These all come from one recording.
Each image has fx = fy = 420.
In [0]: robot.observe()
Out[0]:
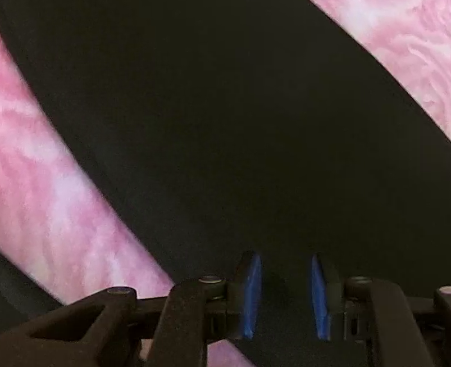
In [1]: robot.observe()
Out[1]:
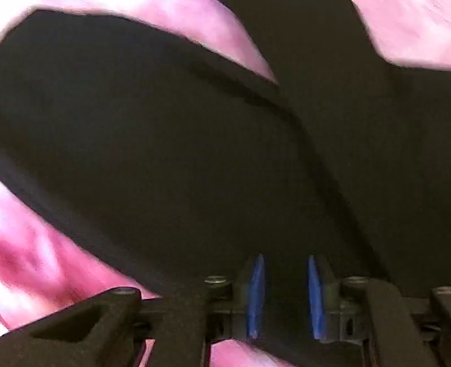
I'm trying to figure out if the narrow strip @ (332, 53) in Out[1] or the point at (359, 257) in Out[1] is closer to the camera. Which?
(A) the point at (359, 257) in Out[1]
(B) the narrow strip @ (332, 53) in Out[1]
A
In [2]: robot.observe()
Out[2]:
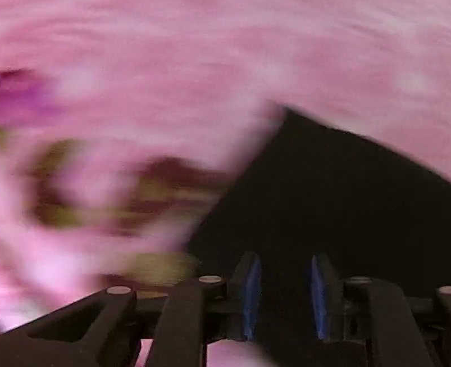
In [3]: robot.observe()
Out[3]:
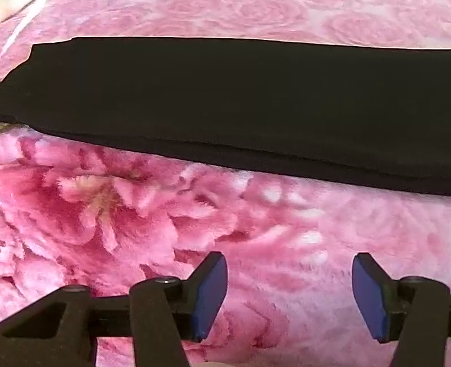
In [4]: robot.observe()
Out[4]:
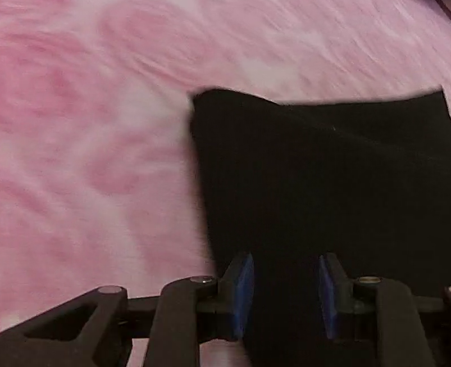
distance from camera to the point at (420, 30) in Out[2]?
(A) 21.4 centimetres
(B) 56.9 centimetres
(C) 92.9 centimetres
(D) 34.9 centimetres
D
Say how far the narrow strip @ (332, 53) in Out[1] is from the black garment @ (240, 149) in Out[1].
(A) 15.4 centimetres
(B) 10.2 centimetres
B
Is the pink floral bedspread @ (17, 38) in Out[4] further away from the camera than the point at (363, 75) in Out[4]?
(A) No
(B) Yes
A
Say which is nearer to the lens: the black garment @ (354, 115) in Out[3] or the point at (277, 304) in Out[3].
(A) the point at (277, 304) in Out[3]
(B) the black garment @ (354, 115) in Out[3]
A
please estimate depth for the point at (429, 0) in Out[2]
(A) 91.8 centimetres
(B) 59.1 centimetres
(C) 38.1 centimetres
C
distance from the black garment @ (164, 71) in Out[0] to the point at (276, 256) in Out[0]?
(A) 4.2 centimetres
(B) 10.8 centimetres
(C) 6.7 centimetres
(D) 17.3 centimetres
B
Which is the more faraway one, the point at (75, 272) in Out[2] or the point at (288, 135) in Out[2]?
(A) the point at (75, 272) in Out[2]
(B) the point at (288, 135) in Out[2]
B
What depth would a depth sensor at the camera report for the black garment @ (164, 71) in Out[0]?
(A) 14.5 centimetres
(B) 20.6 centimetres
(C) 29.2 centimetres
B
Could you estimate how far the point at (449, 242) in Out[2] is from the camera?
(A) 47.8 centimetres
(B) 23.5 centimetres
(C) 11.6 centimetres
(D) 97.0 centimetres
B
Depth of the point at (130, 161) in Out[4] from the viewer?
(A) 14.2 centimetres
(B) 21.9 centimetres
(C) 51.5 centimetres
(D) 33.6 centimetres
B
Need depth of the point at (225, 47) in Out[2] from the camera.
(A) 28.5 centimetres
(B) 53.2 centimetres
A
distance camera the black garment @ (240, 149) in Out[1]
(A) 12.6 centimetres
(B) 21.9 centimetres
B
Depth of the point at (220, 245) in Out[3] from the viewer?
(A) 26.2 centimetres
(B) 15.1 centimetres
A
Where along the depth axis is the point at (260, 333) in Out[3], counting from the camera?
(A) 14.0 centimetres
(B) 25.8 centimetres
B
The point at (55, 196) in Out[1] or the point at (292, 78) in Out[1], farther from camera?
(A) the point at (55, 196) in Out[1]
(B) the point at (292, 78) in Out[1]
B
